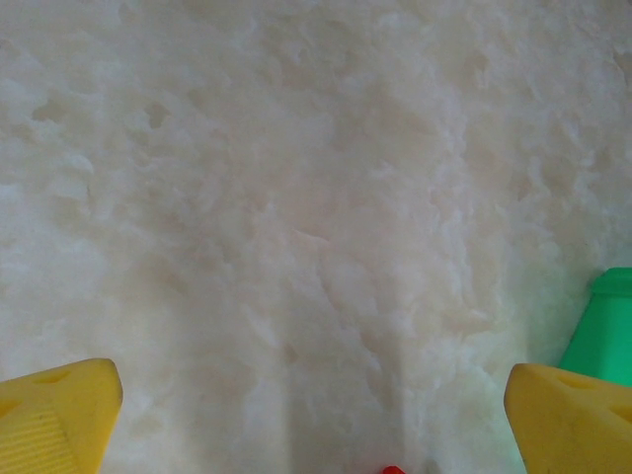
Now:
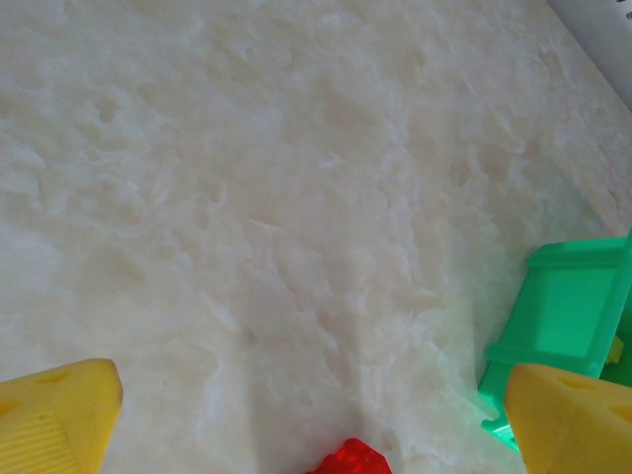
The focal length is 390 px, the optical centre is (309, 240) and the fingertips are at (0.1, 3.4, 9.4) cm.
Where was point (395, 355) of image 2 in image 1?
[441, 380]
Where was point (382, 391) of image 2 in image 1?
[426, 418]
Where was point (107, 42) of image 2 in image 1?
[159, 45]
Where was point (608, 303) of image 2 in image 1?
out of view
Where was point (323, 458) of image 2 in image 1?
out of view
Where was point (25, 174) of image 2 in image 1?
[74, 179]
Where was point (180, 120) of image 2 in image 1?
[229, 126]
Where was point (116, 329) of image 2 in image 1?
[155, 339]
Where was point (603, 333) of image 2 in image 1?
out of view
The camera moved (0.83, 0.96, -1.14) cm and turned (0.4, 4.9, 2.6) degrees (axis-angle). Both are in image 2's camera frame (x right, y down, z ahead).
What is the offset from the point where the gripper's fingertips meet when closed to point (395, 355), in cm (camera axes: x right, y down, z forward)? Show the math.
Match in image 1: (441, 380)
Lens distortion: small
With the camera's turn undone = (441, 380) rotated by (-0.4, -4.9, -2.6) degrees = (411, 374)
Parallax in y = 374 - 355 = 19 px
Pixels from centre = 374 - 240 = 134 px
Depth = (focal length * move down - pixels from centre * move ahead) / parallax = (390 * 0.96 - 134 * (-1.14)) / 19 = (374.4 - (-152.76)) / 19 = 527.16 / 19 = 27.7 cm
Right of the camera = (x - centre x) * depth / focal length = (395 - 309) * 27.7 / 390 = 6.1 cm
Down from the camera = (y - centre y) * depth / focal length = (355 - 240) * 27.7 / 390 = 8.2 cm
From the fingertips = (right, down, depth) - fingertips = (6.1, 8.2, 27.7) - (0.1, 3.4, 9.4) = (6.0, 4.8, 18.3) cm
Would the fingertips close on that exact spot? no
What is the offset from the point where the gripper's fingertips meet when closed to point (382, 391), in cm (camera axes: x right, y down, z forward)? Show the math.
Match in image 1: (426, 418)
Lens distortion: small
With the camera's turn undone = (426, 418) rotated by (-0.4, -4.9, -2.6) degrees = (399, 413)
Parallax in y = 413 - 391 = 22 px
Pixels from centre = 413 - 240 = 173 px
Depth = (focal length * move down - pixels from centre * move ahead) / parallax = (390 * 0.96 - 173 * (-1.14)) / 22 = (374.4 - (-197.22)) / 22 = 571.62 / 22 = 26.0 cm
Right of the camera = (x - centre x) * depth / focal length = (382 - 309) * 26.0 / 390 = 4.9 cm
Down from the camera = (y - centre y) * depth / focal length = (391 - 240) * 26.0 / 390 = 10.1 cm
From the fingertips = (right, down, depth) - fingertips = (4.9, 10.1, 26.0) - (0.1, 3.4, 9.4) = (4.8, 6.7, 16.6) cm
Would the fingertips close on that exact spot? no
